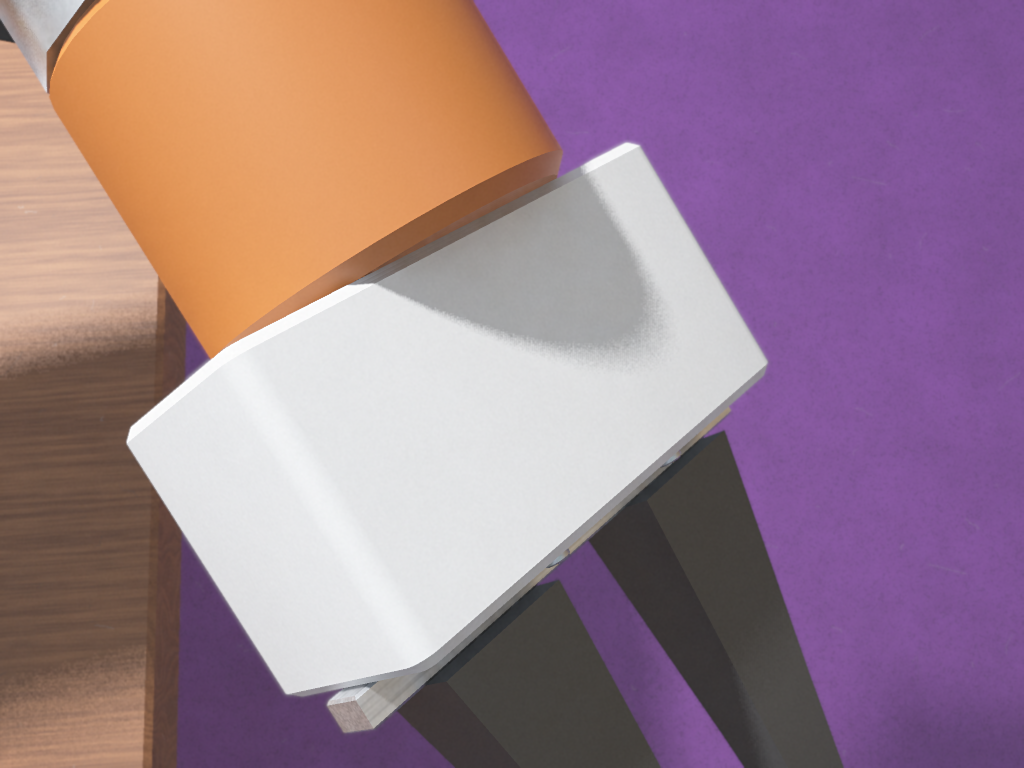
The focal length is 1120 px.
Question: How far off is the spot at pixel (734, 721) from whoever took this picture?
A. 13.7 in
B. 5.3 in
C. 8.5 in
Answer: C.

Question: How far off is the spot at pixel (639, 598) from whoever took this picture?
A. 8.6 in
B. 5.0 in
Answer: A.

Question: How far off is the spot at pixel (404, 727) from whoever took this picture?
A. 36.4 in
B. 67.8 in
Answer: A.

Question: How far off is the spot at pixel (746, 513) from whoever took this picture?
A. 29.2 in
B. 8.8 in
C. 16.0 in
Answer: B.

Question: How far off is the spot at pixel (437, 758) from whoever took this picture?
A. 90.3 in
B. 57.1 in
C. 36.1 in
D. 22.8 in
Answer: C.

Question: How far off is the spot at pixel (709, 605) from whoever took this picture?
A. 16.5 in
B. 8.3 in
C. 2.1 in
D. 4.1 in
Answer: B.

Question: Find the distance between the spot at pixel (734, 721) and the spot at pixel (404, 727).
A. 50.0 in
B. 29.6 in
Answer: B.

